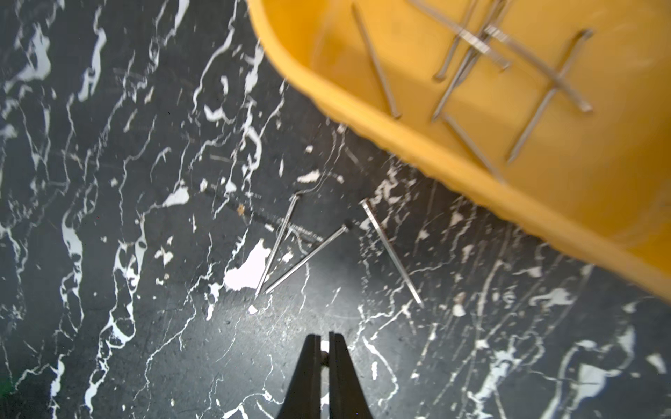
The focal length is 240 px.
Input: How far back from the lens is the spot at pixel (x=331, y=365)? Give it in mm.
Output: 74mm.
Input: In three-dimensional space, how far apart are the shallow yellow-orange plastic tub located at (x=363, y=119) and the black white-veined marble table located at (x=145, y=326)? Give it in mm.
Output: 212mm.
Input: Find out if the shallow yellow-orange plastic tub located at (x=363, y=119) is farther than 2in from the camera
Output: Yep.
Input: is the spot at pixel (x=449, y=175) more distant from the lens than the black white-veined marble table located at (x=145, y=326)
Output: Nope.
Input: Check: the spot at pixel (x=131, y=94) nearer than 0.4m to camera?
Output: Yep.
